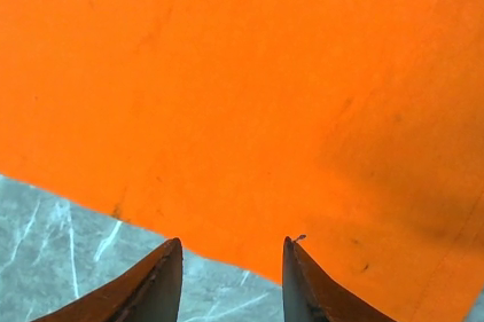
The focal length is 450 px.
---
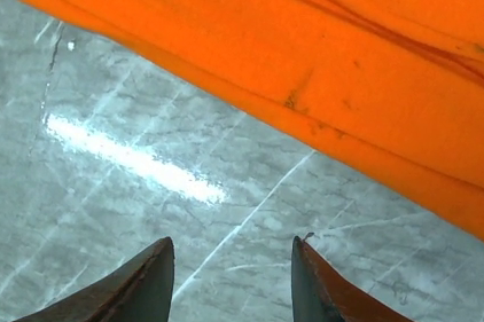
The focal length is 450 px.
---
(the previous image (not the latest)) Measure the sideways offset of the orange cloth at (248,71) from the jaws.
right by 0.5 centimeters
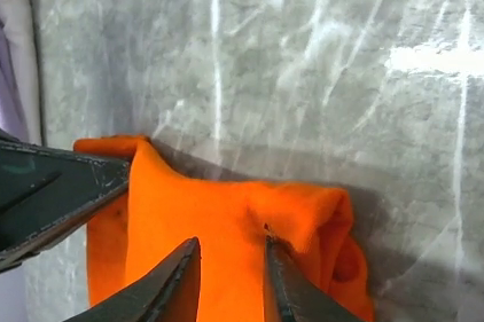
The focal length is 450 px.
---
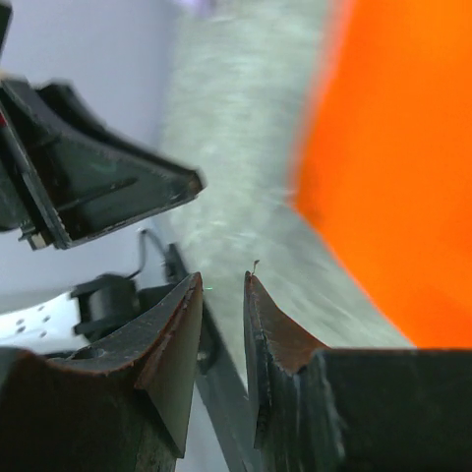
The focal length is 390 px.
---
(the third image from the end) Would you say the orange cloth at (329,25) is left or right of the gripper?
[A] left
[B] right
B
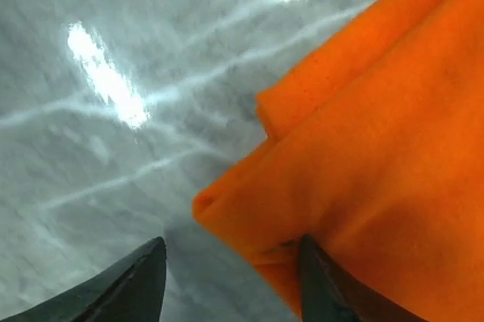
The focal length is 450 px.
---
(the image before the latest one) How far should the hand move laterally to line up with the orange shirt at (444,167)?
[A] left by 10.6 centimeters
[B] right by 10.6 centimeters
B
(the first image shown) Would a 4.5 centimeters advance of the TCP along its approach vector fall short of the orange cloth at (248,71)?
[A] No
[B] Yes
B
